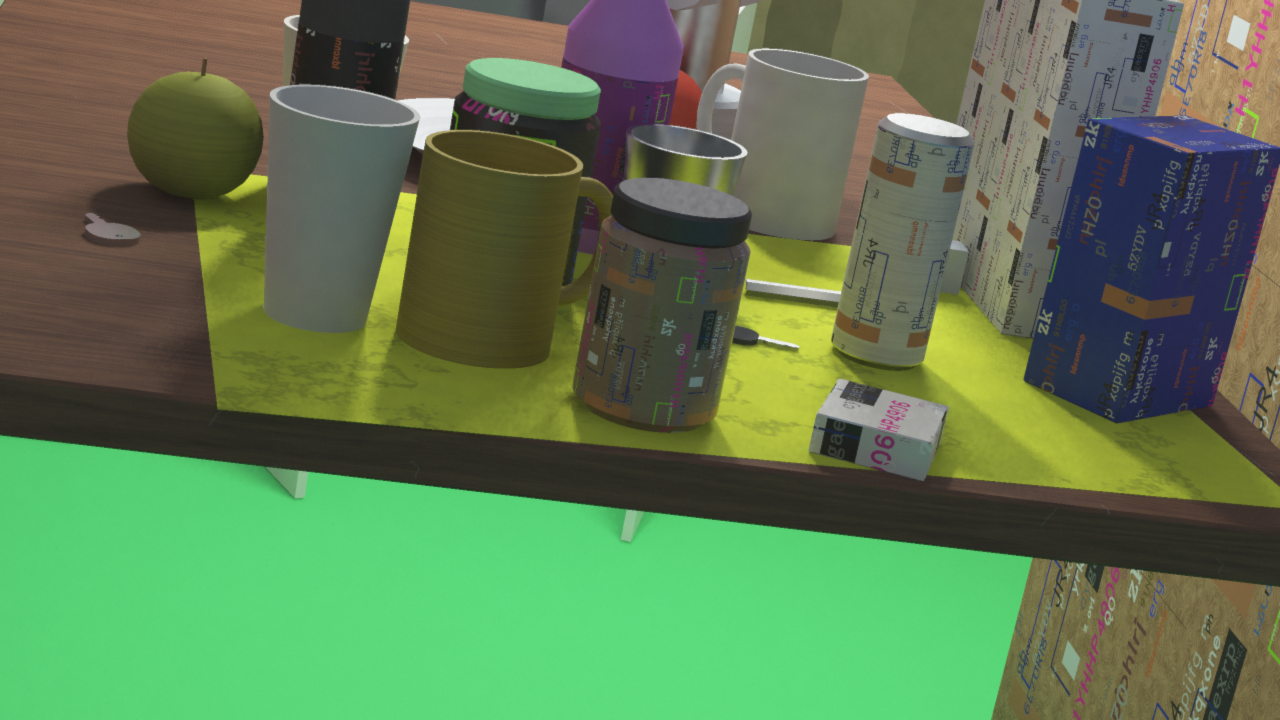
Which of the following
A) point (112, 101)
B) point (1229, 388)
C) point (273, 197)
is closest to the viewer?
point (273, 197)

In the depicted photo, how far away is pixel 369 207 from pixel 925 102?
4.084 m

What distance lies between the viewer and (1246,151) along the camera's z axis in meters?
1.243

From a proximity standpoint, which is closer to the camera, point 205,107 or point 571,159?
point 571,159

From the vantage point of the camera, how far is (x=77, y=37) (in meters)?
1.673

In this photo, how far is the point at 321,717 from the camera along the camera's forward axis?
2503 millimetres

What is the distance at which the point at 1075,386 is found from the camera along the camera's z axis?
1.270 metres

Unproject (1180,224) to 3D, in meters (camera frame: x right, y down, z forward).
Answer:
(0.287, -0.072, 1.224)

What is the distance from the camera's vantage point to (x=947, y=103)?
16.680 feet

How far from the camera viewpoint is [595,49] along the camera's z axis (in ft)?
4.415

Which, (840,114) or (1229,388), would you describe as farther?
(1229,388)

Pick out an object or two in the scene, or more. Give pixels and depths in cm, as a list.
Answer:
- box [879, 429]: 110.9 cm

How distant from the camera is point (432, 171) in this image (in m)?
1.137

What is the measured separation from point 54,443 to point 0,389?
211.3cm

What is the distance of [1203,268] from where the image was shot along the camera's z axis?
1.256 meters

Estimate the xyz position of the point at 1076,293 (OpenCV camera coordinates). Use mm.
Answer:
(239, -36, 1264)

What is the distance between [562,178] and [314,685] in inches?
60.59

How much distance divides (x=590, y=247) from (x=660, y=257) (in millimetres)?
307
